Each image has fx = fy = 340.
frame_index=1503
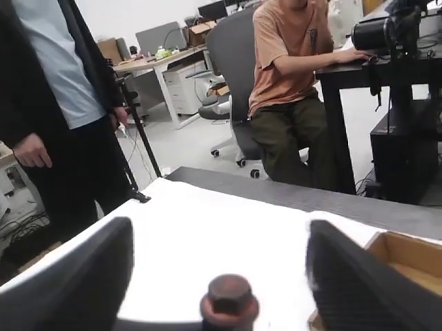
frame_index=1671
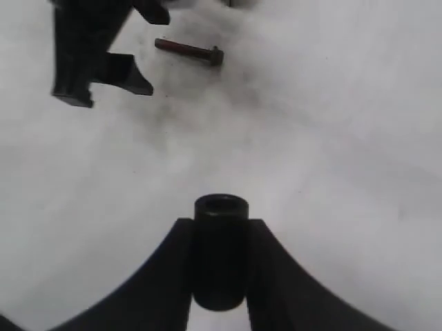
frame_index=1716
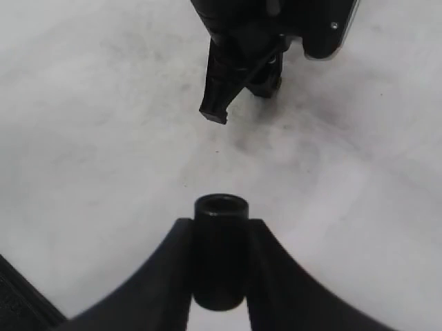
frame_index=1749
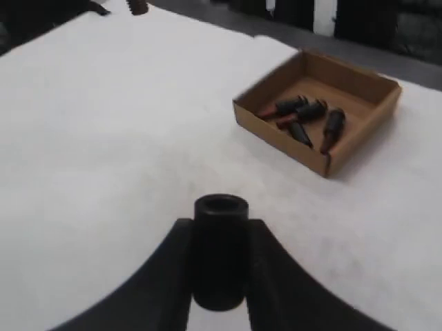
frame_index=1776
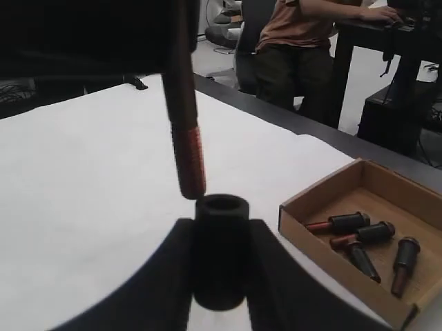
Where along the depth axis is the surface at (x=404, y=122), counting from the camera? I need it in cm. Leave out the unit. 152.1
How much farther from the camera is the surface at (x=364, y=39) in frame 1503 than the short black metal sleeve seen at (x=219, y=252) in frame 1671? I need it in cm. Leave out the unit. 78.7
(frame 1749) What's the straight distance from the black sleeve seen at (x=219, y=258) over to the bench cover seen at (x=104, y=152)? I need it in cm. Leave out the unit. 39.5
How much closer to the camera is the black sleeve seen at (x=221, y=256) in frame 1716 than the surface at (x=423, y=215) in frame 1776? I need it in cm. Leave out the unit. 29.6
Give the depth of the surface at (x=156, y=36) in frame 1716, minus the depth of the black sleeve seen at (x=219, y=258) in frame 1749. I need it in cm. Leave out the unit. 31.3
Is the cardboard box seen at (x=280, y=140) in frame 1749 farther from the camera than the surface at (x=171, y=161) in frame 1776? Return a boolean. False
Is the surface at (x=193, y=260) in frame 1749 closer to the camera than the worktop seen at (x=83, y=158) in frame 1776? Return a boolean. True
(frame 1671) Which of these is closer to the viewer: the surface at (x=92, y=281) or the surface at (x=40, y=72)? surface at (x=92, y=281)
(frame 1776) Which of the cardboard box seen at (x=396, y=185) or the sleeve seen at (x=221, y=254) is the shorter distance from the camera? sleeve
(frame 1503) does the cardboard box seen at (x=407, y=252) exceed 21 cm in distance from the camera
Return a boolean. True
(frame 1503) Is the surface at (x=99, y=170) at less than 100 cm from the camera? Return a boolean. False
